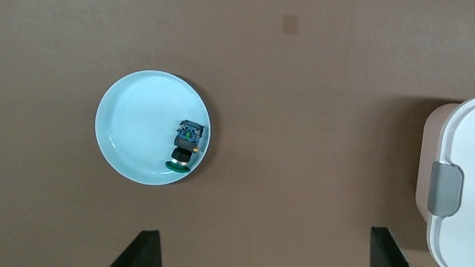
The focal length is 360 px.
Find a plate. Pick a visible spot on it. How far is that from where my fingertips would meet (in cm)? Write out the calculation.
Where the fingertips would meet: pixel (267, 235), depth ≈ 16.4 cm
Plate: pixel (142, 111), depth ≈ 57.8 cm
Forward = object depth − fingertip depth = 57.8 − 16.4 = 41.4 cm
Right of the fingertips ≈ -23.1 cm
Down from the fingertips ≈ -4.6 cm
Distance = √(forward² + right² + down²) = √(41.4² + (-23.1)² + (-4.6)²) = 47.6 cm
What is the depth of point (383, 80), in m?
0.570
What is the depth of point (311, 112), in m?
0.577
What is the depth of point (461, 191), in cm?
43.0
